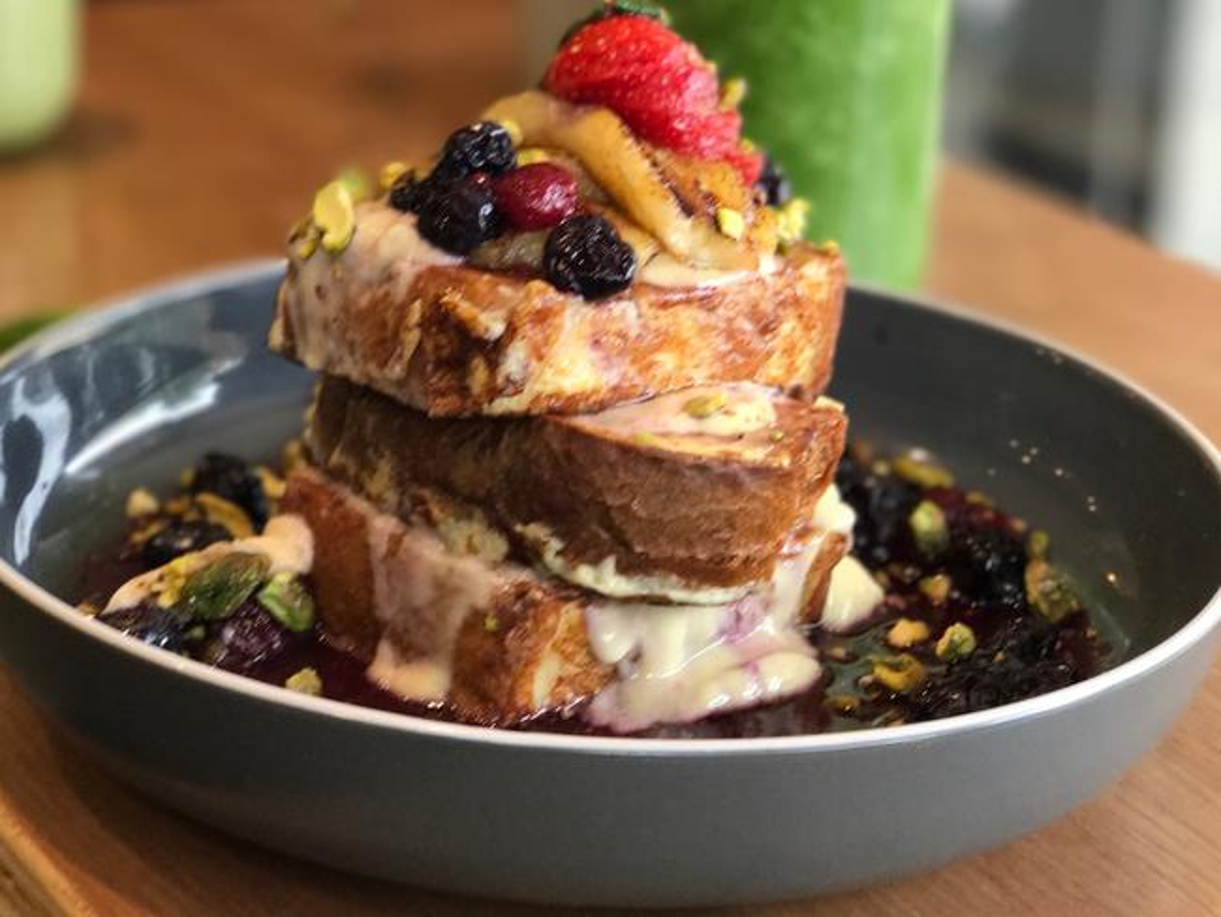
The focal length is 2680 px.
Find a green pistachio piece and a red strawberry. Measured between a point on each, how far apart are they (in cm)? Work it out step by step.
Green pistachio piece: at (220, 587), depth: about 45.3 cm
Red strawberry: at (650, 87), depth: about 45.0 cm
Offset across the image: about 11.1 cm
Depth offset = 45.3 - 45.0 = 0.3 cm
Total distance = sqrt(offset across the image^2 + depth offset^2) = sqrt(11.1^2 + 0.3^2) = 11.1 cm
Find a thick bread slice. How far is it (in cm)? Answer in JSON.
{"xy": [545, 329], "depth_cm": 42.7}
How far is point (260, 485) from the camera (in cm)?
50.5
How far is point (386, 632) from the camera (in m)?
0.46
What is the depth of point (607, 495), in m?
0.43
